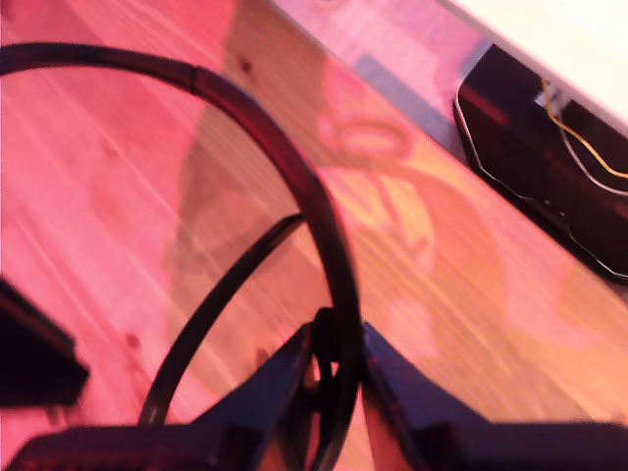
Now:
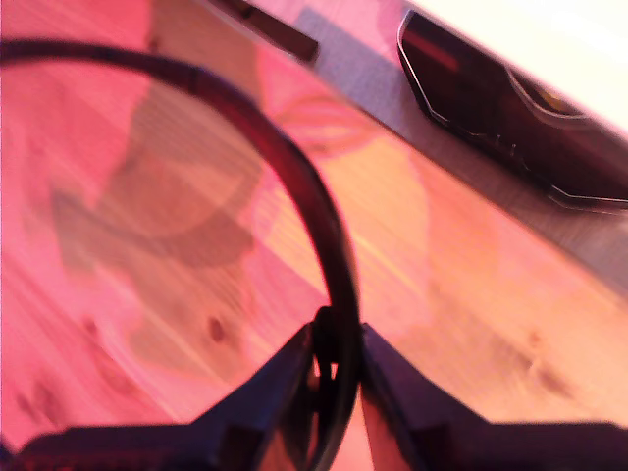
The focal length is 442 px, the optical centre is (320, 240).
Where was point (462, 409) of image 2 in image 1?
on the gripper
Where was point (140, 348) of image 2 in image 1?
hidden
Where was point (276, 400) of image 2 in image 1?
on the gripper
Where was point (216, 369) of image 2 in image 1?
hidden
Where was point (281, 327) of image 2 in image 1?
hidden
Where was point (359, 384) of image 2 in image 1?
on the gripper
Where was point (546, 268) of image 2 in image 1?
out of view
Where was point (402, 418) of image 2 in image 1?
on the gripper
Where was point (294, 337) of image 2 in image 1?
on the gripper
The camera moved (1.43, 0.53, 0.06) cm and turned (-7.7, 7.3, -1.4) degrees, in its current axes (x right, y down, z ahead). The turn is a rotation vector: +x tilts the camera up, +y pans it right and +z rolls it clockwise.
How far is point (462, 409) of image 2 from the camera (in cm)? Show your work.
In image 1: it moves with the camera, so can't triangulate
Estimated depth ≈ 8.3 cm
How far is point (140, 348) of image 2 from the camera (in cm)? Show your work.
In image 1: hidden, so can't triangulate
Estimated depth ≈ 28.2 cm
